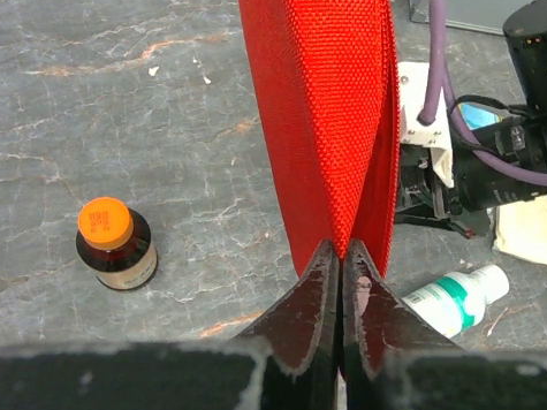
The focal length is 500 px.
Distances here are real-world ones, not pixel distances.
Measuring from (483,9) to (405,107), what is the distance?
12.74 inches

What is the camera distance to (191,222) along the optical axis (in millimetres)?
416

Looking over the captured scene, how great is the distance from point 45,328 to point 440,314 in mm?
283

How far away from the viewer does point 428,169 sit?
0.977 feet

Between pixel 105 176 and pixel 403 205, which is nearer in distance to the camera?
pixel 403 205

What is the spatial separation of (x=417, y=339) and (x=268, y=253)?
1.109 feet

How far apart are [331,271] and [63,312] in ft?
1.041

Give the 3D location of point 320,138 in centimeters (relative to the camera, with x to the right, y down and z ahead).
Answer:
(1.2, -1.7, 12.6)

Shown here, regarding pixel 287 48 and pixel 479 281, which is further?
pixel 479 281

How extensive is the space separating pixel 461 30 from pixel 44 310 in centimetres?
48.6

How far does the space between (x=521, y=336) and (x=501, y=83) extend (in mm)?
272

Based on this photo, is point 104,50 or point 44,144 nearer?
point 44,144

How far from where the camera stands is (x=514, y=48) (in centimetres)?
25.8

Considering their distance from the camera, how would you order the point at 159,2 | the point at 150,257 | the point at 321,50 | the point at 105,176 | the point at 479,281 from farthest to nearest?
the point at 159,2 > the point at 105,176 > the point at 479,281 > the point at 150,257 > the point at 321,50

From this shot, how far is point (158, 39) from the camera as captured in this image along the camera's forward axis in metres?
0.479

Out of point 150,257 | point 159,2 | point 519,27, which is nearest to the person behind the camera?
point 519,27

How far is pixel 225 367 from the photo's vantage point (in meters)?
0.034

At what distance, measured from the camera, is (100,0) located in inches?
19.17

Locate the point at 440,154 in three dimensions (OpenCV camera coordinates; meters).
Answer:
(0.097, -0.029, 0.278)

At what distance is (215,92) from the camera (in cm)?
46.5

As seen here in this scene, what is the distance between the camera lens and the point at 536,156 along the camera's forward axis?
0.286m

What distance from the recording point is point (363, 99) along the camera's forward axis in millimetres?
127

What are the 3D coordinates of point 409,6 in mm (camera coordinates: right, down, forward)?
(151, -222, 531)
